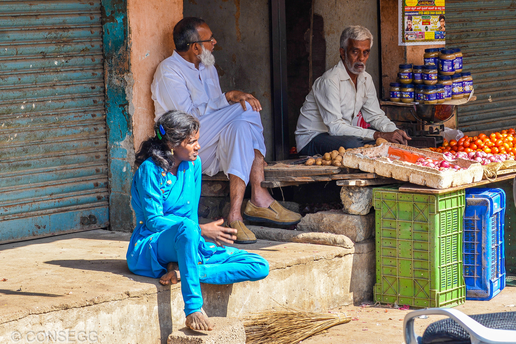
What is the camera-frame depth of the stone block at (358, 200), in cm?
875.0
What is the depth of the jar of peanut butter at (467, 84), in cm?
1231.2
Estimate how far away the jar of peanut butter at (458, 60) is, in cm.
1213.3
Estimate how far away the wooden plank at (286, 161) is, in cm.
1000.8
